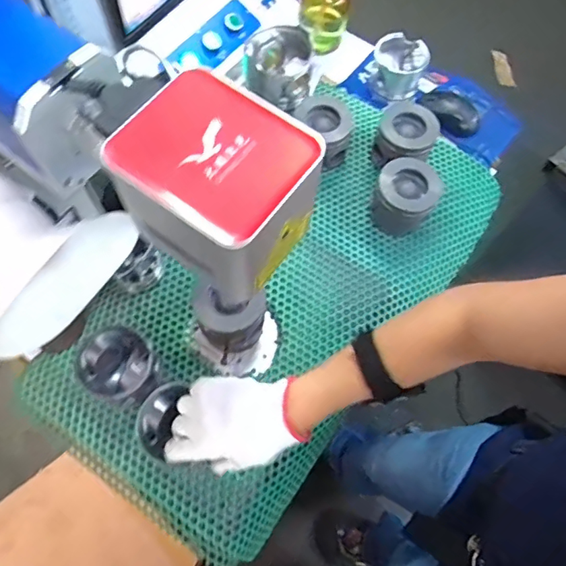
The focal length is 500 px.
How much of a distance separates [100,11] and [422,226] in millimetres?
525

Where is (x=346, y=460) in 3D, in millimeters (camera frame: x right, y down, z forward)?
(164, 457, 1299)

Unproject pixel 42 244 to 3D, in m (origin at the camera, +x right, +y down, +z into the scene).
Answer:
(-0.238, -0.038, 0.497)

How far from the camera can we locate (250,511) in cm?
61.7

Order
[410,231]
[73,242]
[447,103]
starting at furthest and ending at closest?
[447,103] → [410,231] → [73,242]

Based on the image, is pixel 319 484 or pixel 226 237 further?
pixel 319 484

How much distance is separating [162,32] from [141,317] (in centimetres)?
58.0

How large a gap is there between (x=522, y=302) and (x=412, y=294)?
0.356 m

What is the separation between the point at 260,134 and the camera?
0.335m

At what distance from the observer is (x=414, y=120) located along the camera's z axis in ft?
2.576

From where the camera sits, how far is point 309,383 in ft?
1.600

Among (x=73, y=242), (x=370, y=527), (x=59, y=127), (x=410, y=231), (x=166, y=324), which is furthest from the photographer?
(x=370, y=527)

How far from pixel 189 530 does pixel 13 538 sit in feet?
2.915

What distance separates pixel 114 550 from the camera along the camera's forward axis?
125.0 centimetres

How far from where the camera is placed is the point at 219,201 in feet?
1.016

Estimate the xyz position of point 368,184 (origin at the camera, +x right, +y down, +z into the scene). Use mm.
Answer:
(138, -158, 815)

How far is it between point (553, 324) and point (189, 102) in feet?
0.977

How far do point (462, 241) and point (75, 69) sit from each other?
2.076ft

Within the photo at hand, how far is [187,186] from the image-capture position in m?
0.312

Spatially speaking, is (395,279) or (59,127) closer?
(59,127)

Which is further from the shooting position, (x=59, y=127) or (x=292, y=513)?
(x=292, y=513)

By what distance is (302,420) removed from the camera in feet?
1.587

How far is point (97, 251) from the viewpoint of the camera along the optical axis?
541 mm
